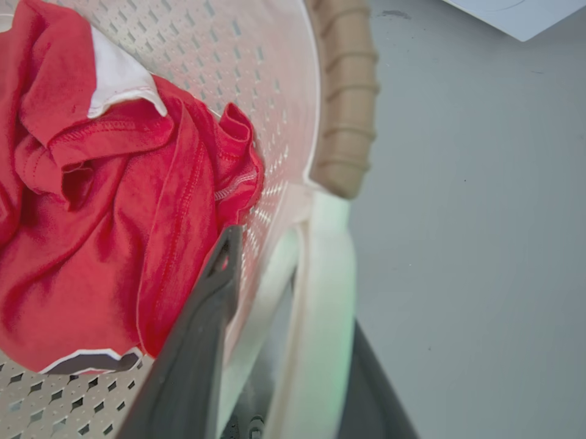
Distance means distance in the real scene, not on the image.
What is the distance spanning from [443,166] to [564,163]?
19.8 cm

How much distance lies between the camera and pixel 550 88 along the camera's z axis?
1.602ft

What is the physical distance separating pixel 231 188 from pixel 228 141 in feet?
0.101

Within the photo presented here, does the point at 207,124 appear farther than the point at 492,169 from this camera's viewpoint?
No

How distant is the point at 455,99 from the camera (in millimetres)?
471

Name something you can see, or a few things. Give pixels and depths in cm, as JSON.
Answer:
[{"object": "red cloth", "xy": [53, 213], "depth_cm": 15.9}]

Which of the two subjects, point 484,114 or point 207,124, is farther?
point 484,114

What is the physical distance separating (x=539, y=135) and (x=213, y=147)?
1.726 feet

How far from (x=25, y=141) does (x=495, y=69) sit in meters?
0.592

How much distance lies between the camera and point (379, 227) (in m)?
0.451

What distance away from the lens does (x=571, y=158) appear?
1.619ft

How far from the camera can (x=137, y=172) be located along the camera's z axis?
0.168 metres

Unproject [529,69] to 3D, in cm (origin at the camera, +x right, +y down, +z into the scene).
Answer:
(36.2, -23.1, 48.4)

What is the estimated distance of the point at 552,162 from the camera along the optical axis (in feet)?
1.607

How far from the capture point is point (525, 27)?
1.392ft

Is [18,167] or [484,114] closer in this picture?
[18,167]

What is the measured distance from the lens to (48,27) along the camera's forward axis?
0.168 meters

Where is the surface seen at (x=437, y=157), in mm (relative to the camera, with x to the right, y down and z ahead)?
(212, -93, 468)
